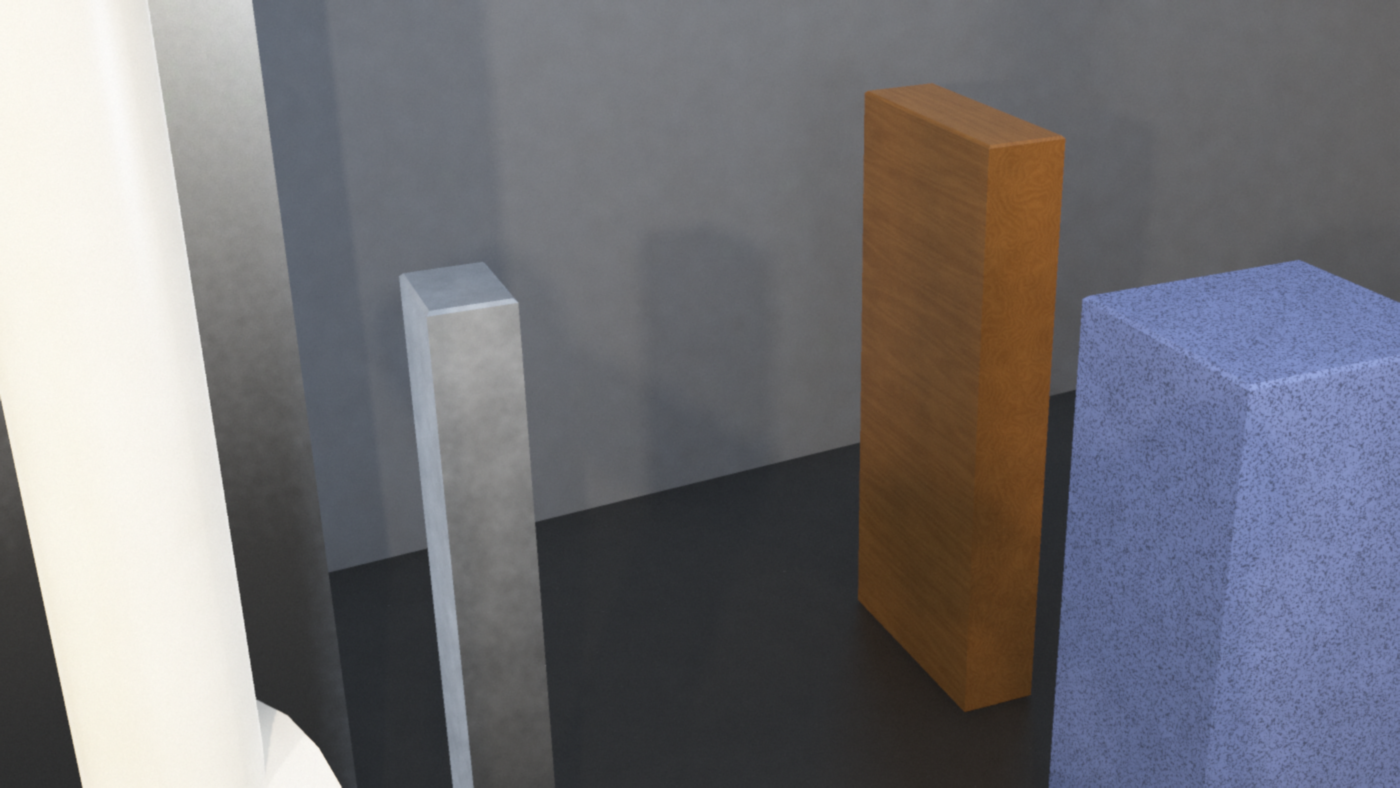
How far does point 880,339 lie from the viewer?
270.0cm

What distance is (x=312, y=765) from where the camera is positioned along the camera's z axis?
0.660m

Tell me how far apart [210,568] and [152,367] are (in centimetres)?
8.3

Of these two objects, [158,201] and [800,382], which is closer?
[158,201]

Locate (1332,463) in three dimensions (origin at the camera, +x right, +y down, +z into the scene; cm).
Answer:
(56.1, 6.2, 144.9)

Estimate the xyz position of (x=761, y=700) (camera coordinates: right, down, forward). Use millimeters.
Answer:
(101, 505, 2690)

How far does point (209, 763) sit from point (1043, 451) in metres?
2.019

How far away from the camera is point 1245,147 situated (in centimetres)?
381.0

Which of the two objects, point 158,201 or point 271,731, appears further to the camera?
point 271,731

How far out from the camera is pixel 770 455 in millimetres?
3501

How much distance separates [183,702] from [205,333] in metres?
1.270

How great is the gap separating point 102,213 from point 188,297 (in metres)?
0.050

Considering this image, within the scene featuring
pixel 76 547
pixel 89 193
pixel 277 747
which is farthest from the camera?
pixel 277 747

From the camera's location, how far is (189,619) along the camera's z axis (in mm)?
588

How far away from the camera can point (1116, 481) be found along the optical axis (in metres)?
1.596

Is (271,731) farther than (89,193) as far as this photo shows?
Yes

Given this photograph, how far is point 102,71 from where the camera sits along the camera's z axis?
20.12 inches

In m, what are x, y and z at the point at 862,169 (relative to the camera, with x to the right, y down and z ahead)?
(0.334, -0.461, 3.354)

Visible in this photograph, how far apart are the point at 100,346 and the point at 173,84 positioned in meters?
1.248

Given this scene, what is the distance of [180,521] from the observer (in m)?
0.575

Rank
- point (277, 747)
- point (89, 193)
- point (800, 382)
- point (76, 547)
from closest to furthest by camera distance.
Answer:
1. point (89, 193)
2. point (76, 547)
3. point (277, 747)
4. point (800, 382)

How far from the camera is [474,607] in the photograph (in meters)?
1.732

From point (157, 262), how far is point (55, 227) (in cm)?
3.5
